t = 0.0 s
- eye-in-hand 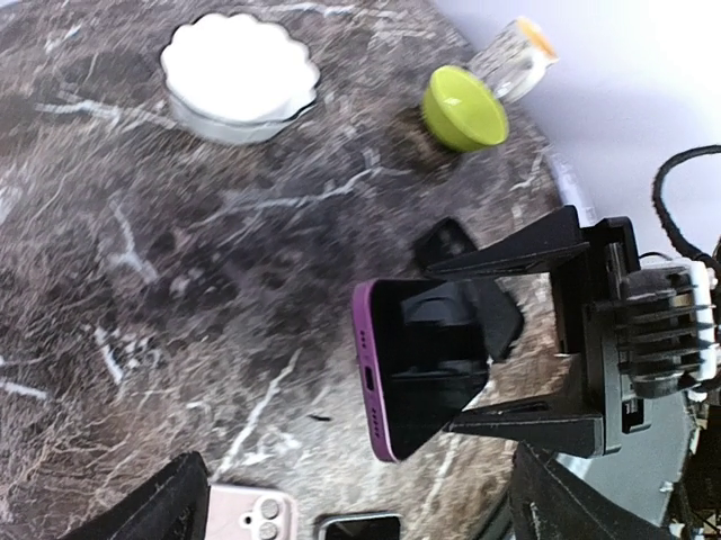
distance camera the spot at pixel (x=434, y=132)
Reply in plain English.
It's about 16.4 in away.
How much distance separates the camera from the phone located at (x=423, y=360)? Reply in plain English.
That's 6.4 in.
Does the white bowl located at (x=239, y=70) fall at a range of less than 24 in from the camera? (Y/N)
Y.
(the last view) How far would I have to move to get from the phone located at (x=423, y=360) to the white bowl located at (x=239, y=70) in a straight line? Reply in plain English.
~12.1 in
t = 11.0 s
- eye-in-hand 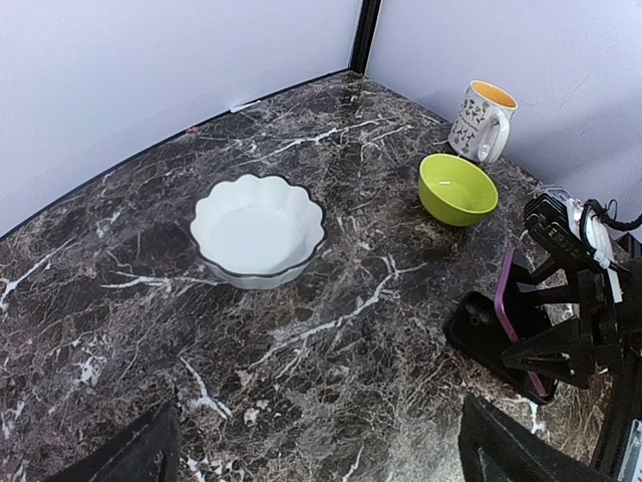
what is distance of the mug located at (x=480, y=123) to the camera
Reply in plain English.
About 18.8 in.
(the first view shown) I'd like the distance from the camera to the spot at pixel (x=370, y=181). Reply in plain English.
14.2 in, roughly.
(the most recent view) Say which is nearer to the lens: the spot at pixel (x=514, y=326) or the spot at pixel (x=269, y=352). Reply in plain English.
It looks like the spot at pixel (x=514, y=326) is nearer.
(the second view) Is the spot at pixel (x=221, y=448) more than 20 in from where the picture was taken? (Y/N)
N.
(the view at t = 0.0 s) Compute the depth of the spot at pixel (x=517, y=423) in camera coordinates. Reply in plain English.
6.2 in or so.
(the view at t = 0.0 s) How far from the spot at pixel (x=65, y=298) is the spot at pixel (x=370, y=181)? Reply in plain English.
~10.9 in
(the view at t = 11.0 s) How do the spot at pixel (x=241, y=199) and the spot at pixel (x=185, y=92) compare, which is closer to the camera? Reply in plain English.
The spot at pixel (x=241, y=199).
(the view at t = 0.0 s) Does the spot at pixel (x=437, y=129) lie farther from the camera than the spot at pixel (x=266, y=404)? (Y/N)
Y.
